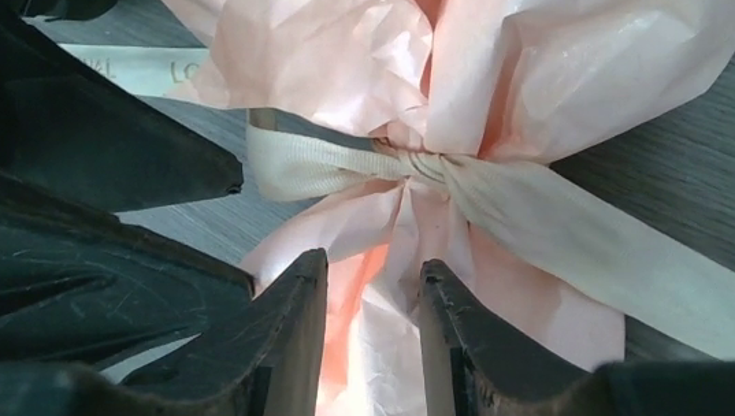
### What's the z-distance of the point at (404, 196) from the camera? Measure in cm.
15.3 centimeters

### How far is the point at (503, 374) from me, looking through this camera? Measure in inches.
2.9 inches

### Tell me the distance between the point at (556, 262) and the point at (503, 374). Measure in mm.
93 millimeters

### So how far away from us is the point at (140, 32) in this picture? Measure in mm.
296 millimeters

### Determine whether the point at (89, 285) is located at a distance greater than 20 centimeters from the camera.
No

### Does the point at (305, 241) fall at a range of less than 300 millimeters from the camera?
Yes

